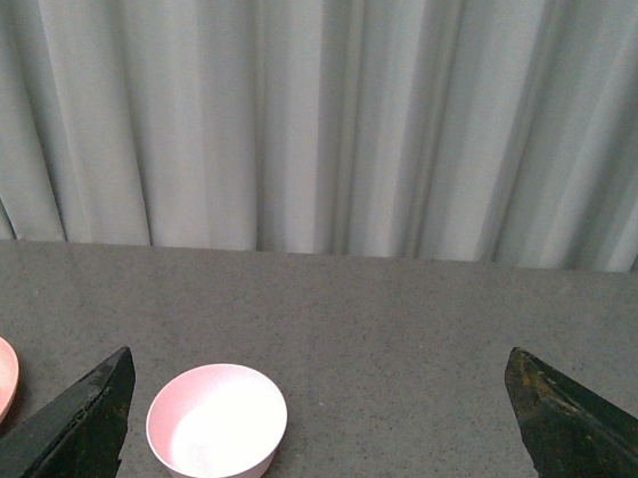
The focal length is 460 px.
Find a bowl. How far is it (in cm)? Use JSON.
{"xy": [217, 421], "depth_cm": 44.5}
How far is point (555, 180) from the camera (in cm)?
66.6
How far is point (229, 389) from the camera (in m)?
0.447
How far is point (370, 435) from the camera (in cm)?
43.1
